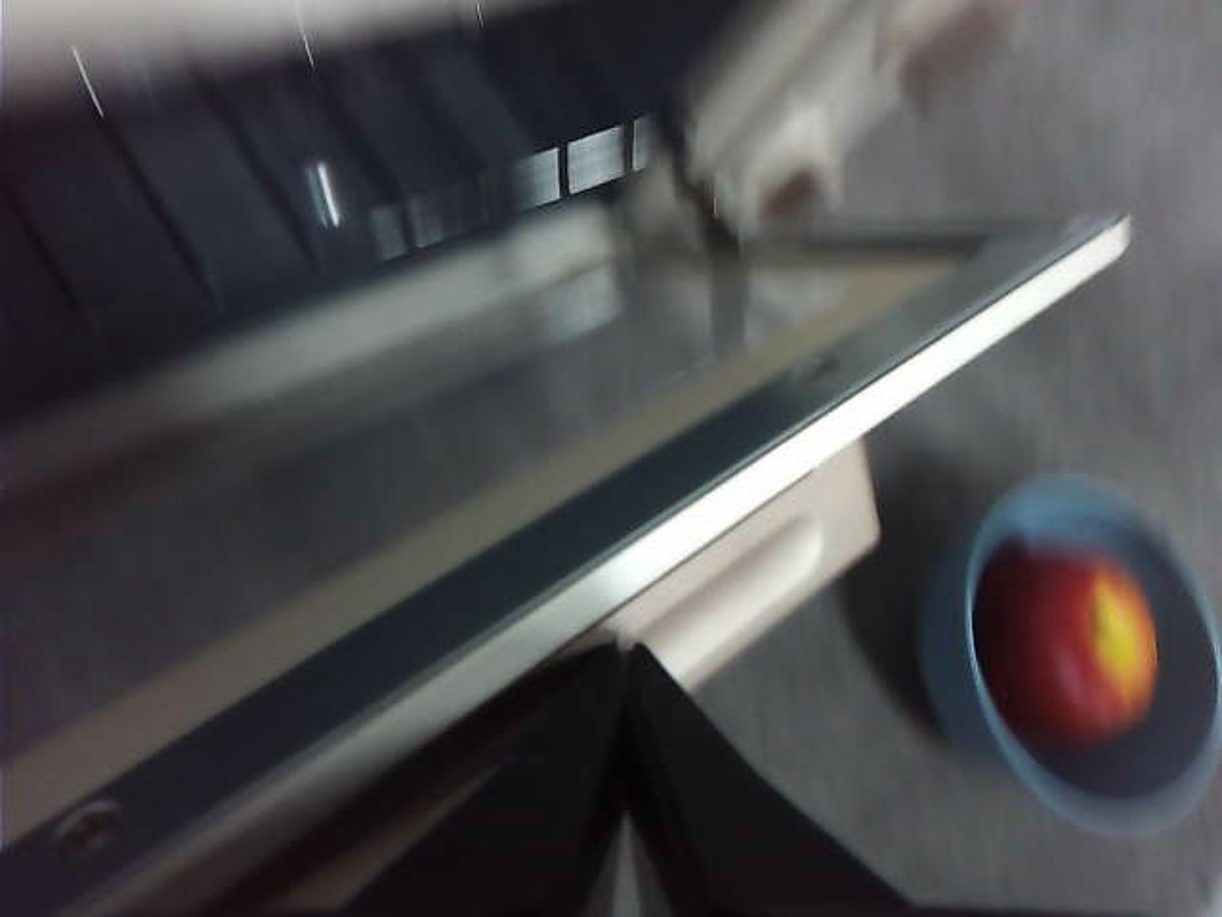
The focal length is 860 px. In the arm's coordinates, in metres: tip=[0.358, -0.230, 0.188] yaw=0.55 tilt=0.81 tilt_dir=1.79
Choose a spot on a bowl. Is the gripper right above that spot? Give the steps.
Bowl: pixel (955, 671)
Going straight down, the gripper lands at: (453, 753)
Offset right in the picture ≈ 0.176 m
Offset up in the picture ≈ 0.031 m
Picture right, in the arm's axes = (cos(yaw), sin(yaw)) = (cos(0.55), sin(0.55)) = (0.853, 0.523)
Picture up, in the arm's axes = (-sin(yaw), cos(yaw)) = (-0.523, 0.853)
Move = offset right × picture right + offset up × picture up = 0.176 × (0.853, 0.523) + 0.031 × (-0.523, 0.853) = (0.134, 0.118) m
New position = tip + move = (0.358, -0.230) + (0.134, 0.118) = (0.492, -0.112) m
Distance to move = √(0.134² + 0.118²) = 0.179 m
Lined up (within 0.02 m)? 0.179 ≥ 0.02, so no
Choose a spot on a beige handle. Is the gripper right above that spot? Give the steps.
Beige handle: pixel (762, 572)
Going straight down, the gripper lands at: (453, 753)
Offset right in the picture ≈ 0.028 m
Offset up in the picture ≈ 0.019 m
Picture right, in the arm's axes = (cos(yaw), sin(yaw)) = (cos(0.55), sin(0.55)) = (0.853, 0.523)
Picture up, in the arm's axes = (-sin(yaw), cos(yaw)) = (-0.523, 0.853)
Move = offset right × picture right + offset up × picture up = 0.028 × (0.853, 0.523) + 0.019 × (-0.523, 0.853) = (0.014, 0.031) m
New position = tip + move = (0.358, -0.230) + (0.014, 0.031) = (0.372, -0.199) m
Distance to move = √(0.014² + 0.031²) = 0.034 m
Lined up (within 0.02 m)? 0.034 ≥ 0.02, so no
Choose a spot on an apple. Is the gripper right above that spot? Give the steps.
Apple: pixel (1070, 639)
Going straight down, the gripper lands at: (453, 753)
Offset right in the picture ≈ 0.202 m
Offset up in the picture ≈ 0.039 m
Picture right, in the arm's axes = (cos(yaw), sin(yaw)) = (cos(0.55), sin(0.55)) = (0.853, 0.523)
Picture up, in the arm's axes = (-sin(yaw), cos(yaw)) = (-0.523, 0.853)
Move = offset right × picture right + offset up × picture up = 0.202 × (0.853, 0.523) + 0.039 × (-0.523, 0.853) = (0.152, 0.139) m
New position = tip + move = (0.358, -0.230) + (0.152, 0.139) = (0.510, -0.091) m
Distance to move = √(0.152² + 0.139²) = 0.206 m
Lined up (within 0.02 m)? 0.206 ≥ 0.02, so no
